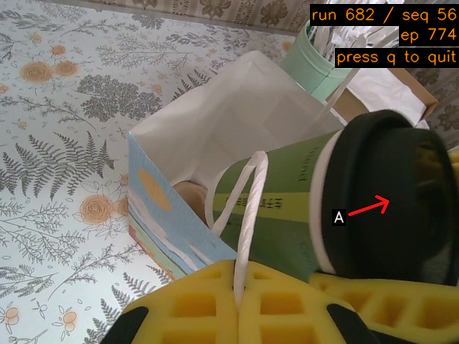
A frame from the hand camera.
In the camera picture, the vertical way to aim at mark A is up.
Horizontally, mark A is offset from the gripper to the right.
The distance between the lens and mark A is 9 centimeters.
